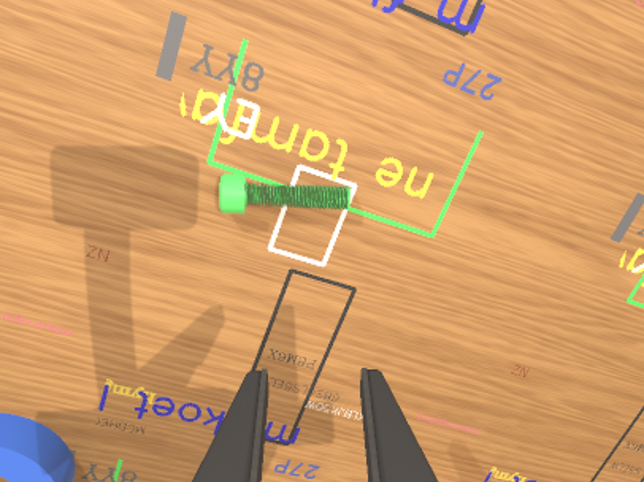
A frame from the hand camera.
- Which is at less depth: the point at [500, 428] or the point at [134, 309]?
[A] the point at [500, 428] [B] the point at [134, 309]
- [B]
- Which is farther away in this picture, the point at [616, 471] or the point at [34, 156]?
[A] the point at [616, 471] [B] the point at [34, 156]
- [A]
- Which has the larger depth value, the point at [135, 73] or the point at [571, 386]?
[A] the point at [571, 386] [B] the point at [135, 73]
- [A]
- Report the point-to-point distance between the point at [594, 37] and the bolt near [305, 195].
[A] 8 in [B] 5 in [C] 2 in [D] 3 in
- [B]
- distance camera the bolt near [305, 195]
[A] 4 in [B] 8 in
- [B]
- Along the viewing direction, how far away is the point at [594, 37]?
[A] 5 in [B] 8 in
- [B]
